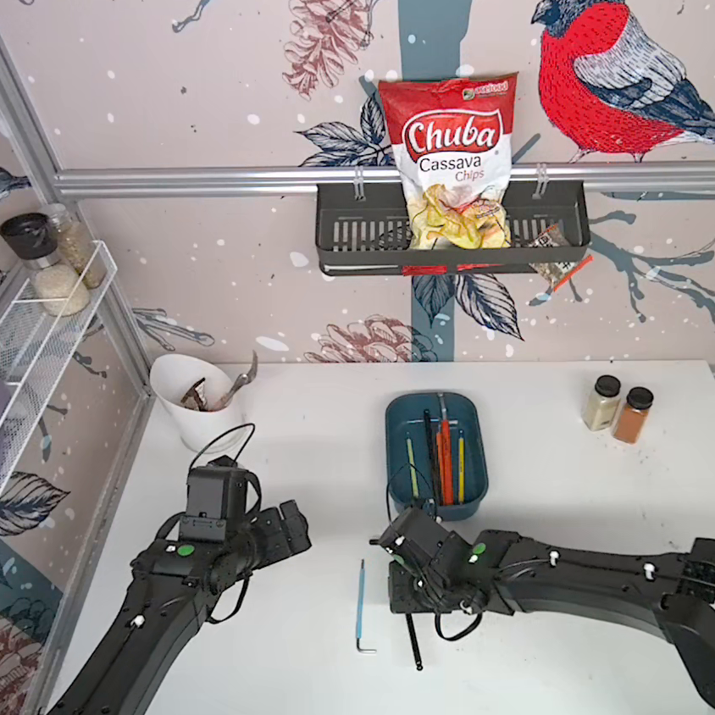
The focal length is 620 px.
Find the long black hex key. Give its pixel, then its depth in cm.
(426, 412), 113.3 cm
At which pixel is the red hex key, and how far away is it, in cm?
(446, 431), 110.7 cm
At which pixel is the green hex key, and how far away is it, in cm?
(412, 459), 109.2 cm
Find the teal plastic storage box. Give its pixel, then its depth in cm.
(408, 452), 110.0 cm
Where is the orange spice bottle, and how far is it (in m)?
(630, 427), 1.100 m
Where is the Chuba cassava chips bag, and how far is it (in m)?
(452, 148), 0.823 m
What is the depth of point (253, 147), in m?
0.919
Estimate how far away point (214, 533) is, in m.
0.642
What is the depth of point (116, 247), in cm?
106.2
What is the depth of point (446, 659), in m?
0.861
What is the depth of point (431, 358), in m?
1.270
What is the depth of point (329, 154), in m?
0.961
